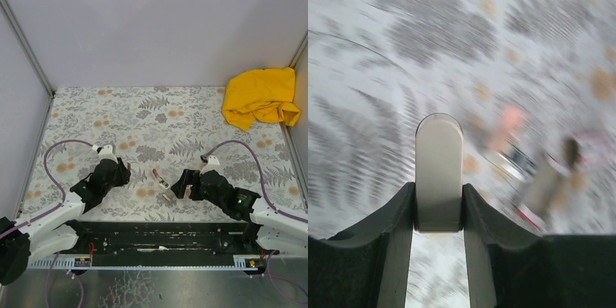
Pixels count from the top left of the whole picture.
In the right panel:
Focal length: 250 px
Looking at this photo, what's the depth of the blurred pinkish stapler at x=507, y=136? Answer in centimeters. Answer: around 20.1 cm
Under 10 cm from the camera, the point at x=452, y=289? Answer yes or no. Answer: yes
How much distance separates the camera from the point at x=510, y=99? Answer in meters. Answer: around 0.278 m
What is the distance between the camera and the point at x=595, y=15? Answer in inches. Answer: around 14.3 in
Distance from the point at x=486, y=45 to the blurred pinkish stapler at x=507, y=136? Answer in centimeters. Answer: around 12.3 cm
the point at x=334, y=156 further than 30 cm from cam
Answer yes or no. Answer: no
